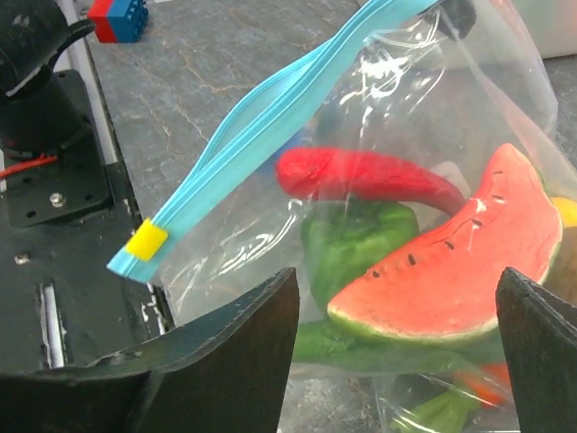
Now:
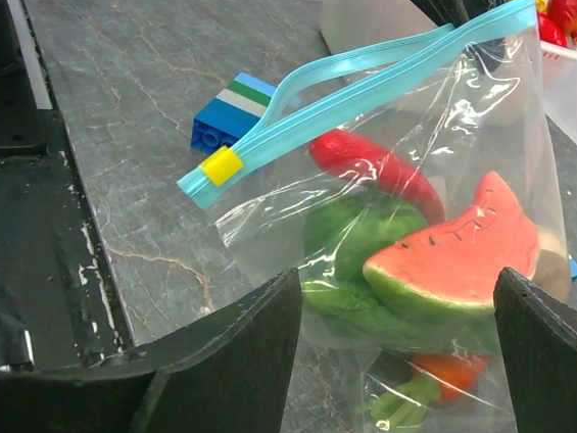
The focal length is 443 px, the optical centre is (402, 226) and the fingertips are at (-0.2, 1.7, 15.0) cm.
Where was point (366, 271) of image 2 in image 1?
[329, 314]
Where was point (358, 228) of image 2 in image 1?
[332, 256]
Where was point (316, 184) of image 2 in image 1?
[287, 213]
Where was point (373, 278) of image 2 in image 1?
[335, 322]
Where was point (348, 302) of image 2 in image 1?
[320, 347]
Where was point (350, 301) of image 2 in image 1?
[322, 346]
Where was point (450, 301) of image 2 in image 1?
[424, 337]
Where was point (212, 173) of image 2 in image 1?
[137, 251]
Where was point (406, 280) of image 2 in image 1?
[370, 320]
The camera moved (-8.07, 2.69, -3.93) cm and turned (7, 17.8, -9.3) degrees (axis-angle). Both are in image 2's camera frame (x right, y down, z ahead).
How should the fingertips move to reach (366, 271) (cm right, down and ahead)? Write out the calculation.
Same point in image 1: (329, 314)
Lens distortion: small
With the camera's turn undone = (329, 314) rotated by (-7, -17.8, 9.3) degrees = (149, 359)
Disparity in x = 149 - 366 = -217 px
Pixels from centre = 149 - 402 = -253 px
Depth = (focal length * move right - pixels from centre * move ahead) / disparity = (443 * (-8.07) - (-253) * (-3.93)) / (-217) = (-3575.01 - 994.29) / (-217) = -4569.3 / (-217) = 21.1 cm
Right of the camera = (x - centre x) * depth / focal length = (366 - 402) * 21.1 / 443 = -1.7 cm
Down from the camera = (y - centre y) * depth / focal length = (271 - 226) * 21.1 / 443 = 2.1 cm
Offset = (right, down, depth) - fingertips = (-1.7, 2.1, 21.1) - (-0.2, 1.7, 15.0) = (-1.5, 0.4, 6.1) cm
Is that point where the fingertips would close? no
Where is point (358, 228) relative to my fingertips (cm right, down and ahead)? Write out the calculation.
Same point in image 1: (332, 256)
Lens distortion: small
With the camera's turn undone = (332, 256) rotated by (-7, -17.8, 9.3) degrees = (167, 292)
Disparity in x = 167 - 358 = -191 px
Pixels from centre = 167 - 402 = -235 px
Depth = (focal length * move right - pixels from centre * move ahead) / disparity = (443 * (-8.07) - (-235) * (-3.93)) / (-191) = (-3575.01 - 923.55) / (-191) = -4498.56 / (-191) = 23.6 cm
Right of the camera = (x - centre x) * depth / focal length = (358 - 402) * 23.6 / 443 = -2.3 cm
Down from the camera = (y - centre y) * depth / focal length = (228 - 226) * 23.6 / 443 = 0.1 cm
Offset = (right, down, depth) - fingertips = (-2.3, 0.1, 23.6) - (-0.2, 1.7, 15.0) = (-2.1, -1.6, 8.6) cm
Is that point where the fingertips would close? no
